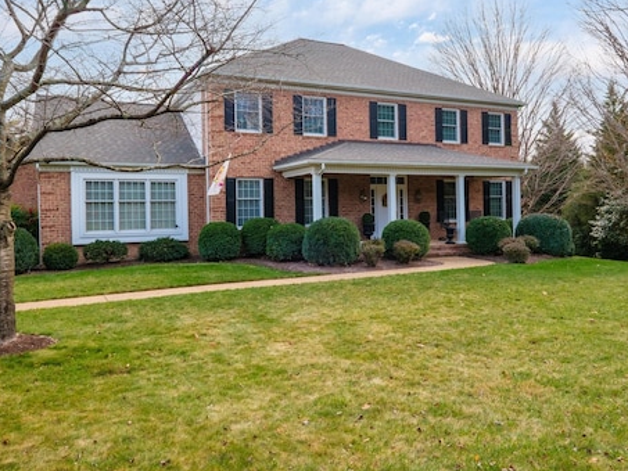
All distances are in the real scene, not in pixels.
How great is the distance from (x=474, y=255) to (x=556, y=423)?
12281 mm

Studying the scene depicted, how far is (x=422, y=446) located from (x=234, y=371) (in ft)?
7.19

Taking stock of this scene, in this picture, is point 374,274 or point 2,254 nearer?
point 2,254

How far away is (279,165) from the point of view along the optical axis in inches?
630

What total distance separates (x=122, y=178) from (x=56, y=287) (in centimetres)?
532

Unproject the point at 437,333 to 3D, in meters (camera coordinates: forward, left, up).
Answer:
(6.43, -1.53, -1.20)

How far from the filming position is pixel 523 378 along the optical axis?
472 cm

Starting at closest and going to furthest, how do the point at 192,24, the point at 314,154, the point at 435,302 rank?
1. the point at 192,24
2. the point at 435,302
3. the point at 314,154

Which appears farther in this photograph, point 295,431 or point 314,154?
point 314,154

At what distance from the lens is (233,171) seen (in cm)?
1574

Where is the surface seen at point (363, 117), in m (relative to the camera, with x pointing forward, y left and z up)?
(17.42, -1.70, 4.02)

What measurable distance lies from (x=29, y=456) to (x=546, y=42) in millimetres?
28881

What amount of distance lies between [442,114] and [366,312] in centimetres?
1291

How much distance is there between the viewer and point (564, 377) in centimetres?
473

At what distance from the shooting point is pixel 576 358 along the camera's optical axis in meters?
5.29

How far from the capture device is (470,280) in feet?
34.8

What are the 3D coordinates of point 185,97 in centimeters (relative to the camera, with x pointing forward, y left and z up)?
(624, 154, 166)

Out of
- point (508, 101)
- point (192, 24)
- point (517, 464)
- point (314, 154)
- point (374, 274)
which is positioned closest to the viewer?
point (517, 464)

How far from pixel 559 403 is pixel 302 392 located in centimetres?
208

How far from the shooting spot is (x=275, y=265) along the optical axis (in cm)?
1376

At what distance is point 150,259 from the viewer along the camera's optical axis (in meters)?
15.1

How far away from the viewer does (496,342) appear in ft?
19.4

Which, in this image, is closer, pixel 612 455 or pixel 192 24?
pixel 612 455
